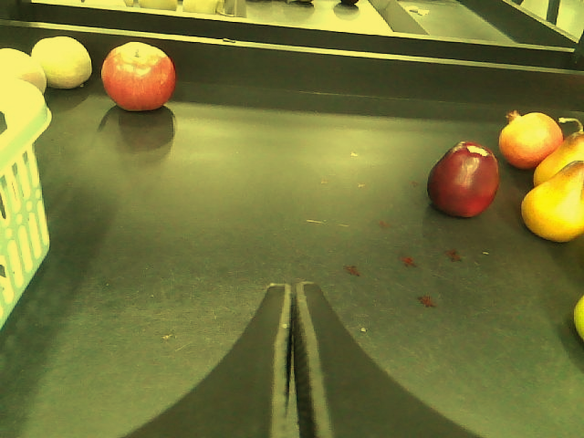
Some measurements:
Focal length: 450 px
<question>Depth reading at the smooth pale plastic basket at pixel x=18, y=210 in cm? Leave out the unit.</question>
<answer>35.3</answer>
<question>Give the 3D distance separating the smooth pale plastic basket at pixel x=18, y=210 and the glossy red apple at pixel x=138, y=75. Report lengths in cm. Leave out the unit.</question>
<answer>33.5</answer>
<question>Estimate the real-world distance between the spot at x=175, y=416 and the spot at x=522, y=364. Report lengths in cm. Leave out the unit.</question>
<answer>40.7</answer>
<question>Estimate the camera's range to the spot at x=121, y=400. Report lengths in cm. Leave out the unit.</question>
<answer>32.7</answer>
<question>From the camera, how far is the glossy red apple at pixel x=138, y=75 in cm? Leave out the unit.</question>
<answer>63.2</answer>
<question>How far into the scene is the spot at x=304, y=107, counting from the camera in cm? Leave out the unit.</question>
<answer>76.1</answer>
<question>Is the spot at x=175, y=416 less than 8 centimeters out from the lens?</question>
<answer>Yes.</answer>
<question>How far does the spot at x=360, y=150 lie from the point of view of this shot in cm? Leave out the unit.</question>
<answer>66.6</answer>
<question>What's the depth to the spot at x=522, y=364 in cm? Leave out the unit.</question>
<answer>39.0</answer>
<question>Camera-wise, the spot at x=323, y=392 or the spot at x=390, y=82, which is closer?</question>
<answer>spot at x=323, y=392</answer>
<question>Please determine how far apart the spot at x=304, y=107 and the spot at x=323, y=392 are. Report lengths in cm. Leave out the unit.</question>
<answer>71.8</answer>
